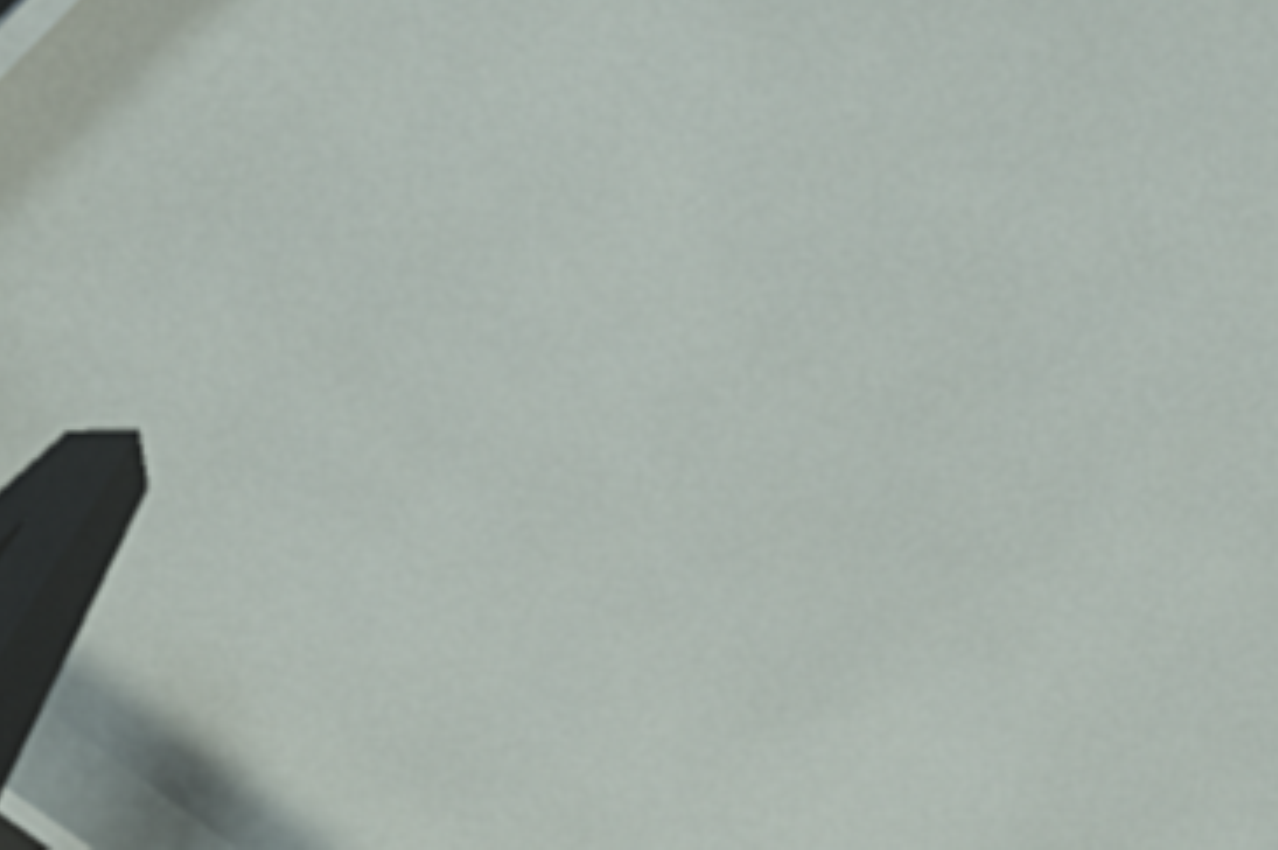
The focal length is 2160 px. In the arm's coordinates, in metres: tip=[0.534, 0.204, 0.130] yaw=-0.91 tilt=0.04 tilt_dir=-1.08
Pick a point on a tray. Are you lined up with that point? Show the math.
Tray: pixel (940, 232)
Where the gripper would land: (952, 189)
Error right in the picture ~ 0.000 m
Error up in the picture ~ -0.004 m
Picture right, in the arm's axes = (cos(yaw), sin(yaw)) = (cos(-0.91), sin(-0.91)) = (0.614, -0.790)
Picture up, in the arm's axes = (-sin(yaw), cos(yaw)) = (0.790, 0.614)
Move = error right * picture right + error up * picture up = 0.000 * (0.614, -0.790) + (-0.004) * (0.790, 0.614) = (-0.003, -0.002) m
Target = tip + move = (0.534, 0.204) + (-0.003, -0.002) = (0.531, 0.202) m
Distance to move = sqrt((-0.003)**2 + (-0.002)**2) = 0.004 m
Lined up (within 0.02 m)? 0.004 < 0.02, so yes
